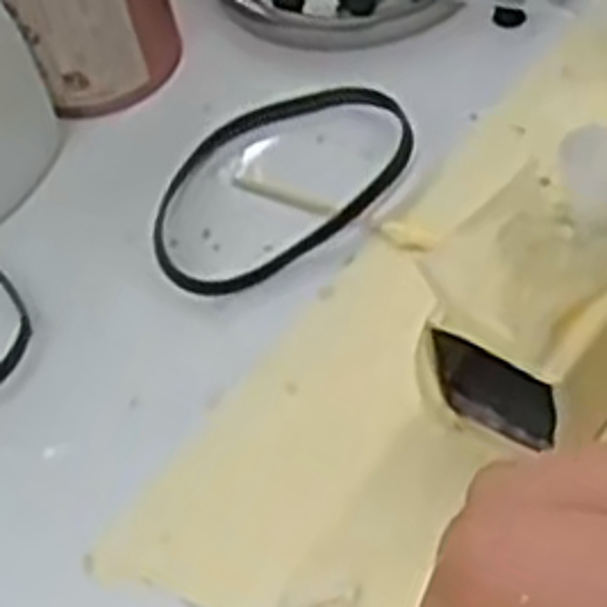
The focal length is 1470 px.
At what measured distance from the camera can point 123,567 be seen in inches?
11.40

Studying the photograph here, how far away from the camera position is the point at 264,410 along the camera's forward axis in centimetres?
30.9

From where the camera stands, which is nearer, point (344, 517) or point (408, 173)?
point (344, 517)

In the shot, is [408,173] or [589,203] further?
[408,173]

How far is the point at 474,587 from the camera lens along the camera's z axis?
198 millimetres

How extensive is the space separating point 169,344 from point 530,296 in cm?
8.7

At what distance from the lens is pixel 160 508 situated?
0.297 meters

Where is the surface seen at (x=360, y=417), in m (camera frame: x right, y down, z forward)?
(0.012, 0.023, 0.302)

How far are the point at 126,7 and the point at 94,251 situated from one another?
6.2cm

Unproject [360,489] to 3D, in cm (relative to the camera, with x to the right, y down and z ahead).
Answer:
(1.1, 3.6, 29.0)

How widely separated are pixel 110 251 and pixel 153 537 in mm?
76

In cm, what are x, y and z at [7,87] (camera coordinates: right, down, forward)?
(-7.0, -5.1, 35.1)

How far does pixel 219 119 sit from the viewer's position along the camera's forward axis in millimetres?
369

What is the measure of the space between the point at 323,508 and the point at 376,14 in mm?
149

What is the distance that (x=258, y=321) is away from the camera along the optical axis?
0.323 metres

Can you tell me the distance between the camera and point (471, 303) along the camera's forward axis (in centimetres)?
26.6

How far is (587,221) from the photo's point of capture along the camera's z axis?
27.9 cm

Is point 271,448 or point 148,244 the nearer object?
point 271,448

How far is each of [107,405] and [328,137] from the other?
0.089 metres

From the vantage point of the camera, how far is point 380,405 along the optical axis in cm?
30.3

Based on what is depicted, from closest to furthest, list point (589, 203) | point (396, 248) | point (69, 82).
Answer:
point (589, 203) → point (396, 248) → point (69, 82)

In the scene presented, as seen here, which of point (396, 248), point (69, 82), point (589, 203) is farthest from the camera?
point (69, 82)

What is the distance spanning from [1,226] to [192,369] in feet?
0.217
